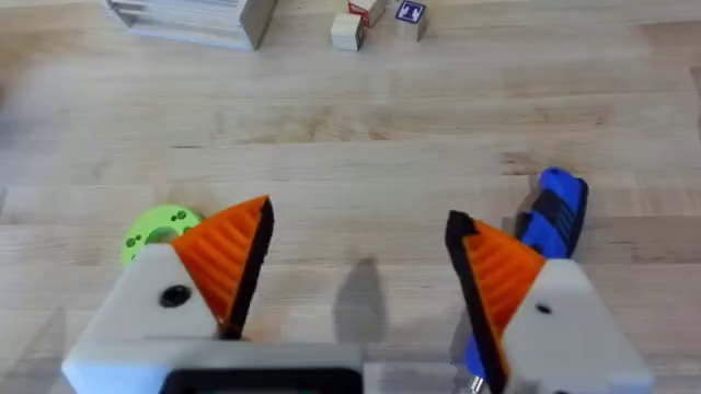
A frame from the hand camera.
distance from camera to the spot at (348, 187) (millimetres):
427
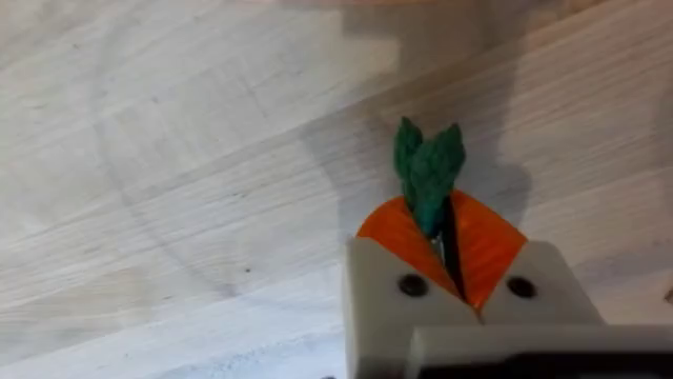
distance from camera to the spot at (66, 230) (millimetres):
267
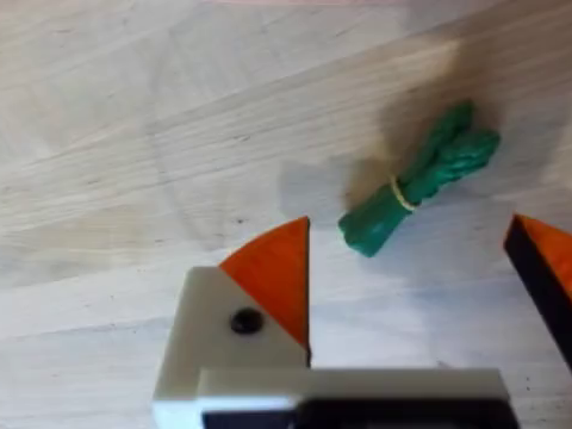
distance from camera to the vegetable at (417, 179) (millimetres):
224
